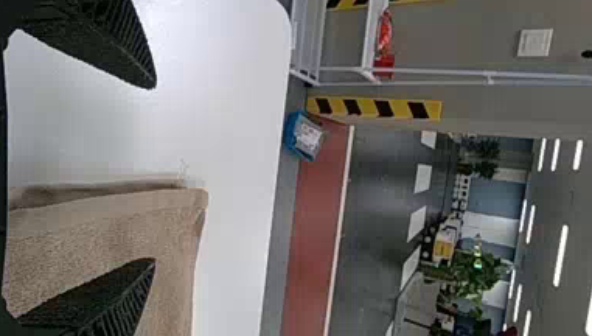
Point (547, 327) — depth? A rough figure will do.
6.9 metres.
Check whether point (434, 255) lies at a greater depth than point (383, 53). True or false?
true
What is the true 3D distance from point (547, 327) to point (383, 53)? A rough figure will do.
My estimate is 8.1 metres.
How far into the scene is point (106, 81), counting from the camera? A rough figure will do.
About 0.2 metres.
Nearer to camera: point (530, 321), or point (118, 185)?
Point (118, 185) is nearer the lens.
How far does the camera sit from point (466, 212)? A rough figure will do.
It's 13.8 metres away.
